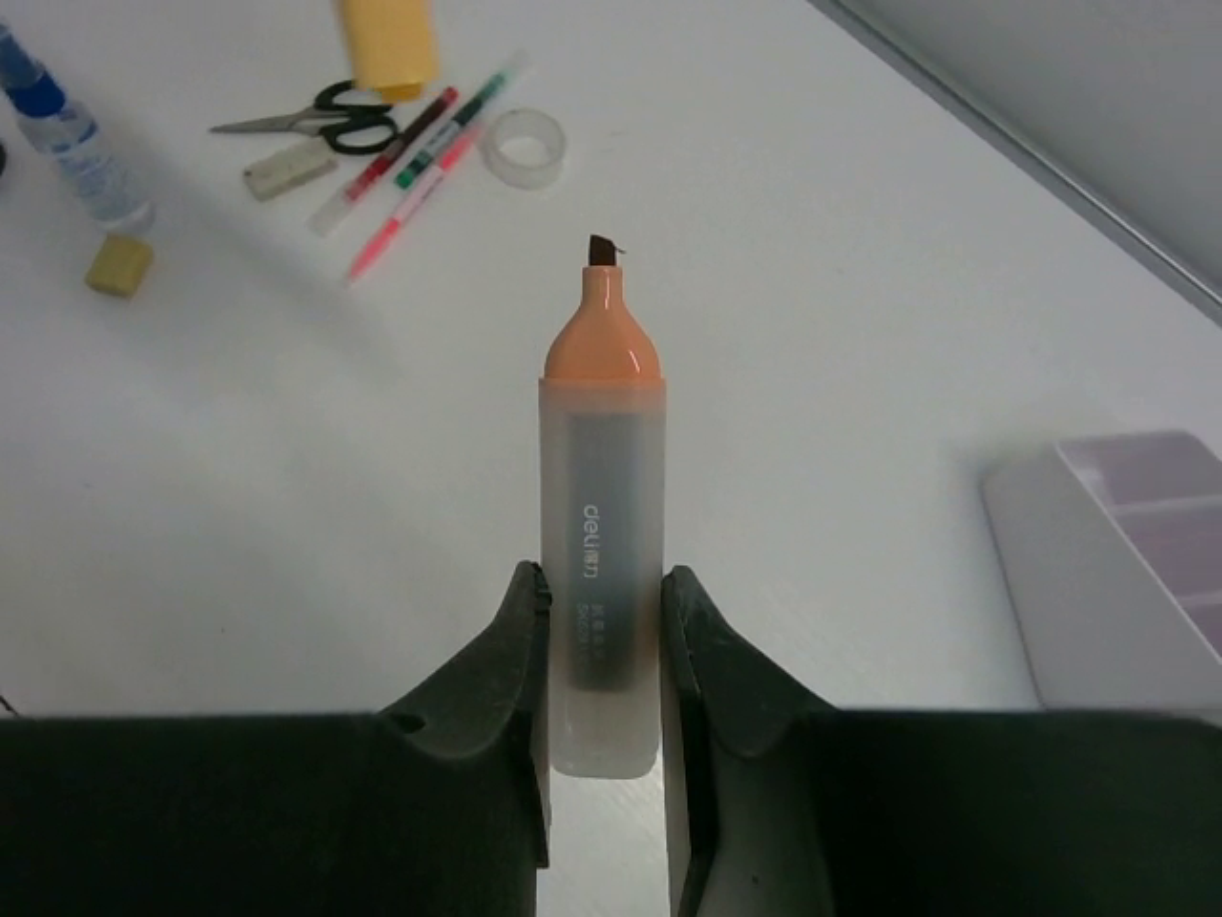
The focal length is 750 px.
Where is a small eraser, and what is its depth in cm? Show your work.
Location: (121, 266)
Edge pixels: (106, 293), (133, 240)
Apparent size = √((133 − 106)² + (293 − 240)²) = 59 px
Real size ≈ 3.4 cm
Distance from the camera = focal length × real size / apparent size = 750 × 3.4 / 59 = 43.2 cm
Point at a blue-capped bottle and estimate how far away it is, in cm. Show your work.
Location: (58, 125)
Edge pixels: (42, 152), (89, 112)
Apparent size = √((89 − 42)² + (152 − 112)²) = 62 px
Real size ≈ 3.0 cm
Distance from the camera = focal length × real size / apparent size = 750 × 3.0 / 62 = 36.3 cm
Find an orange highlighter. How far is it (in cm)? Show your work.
Location: (600, 386)
Edge pixels: (543, 508), (663, 508)
Apparent size = 663 − 543 = 120 px
Real size ≈ 2.1 cm
Distance from the camera = focal length × real size / apparent size = 750 × 2.1 / 120 = 13.1 cm
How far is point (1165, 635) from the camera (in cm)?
34.1
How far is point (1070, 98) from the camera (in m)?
0.570
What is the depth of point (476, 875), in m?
0.065
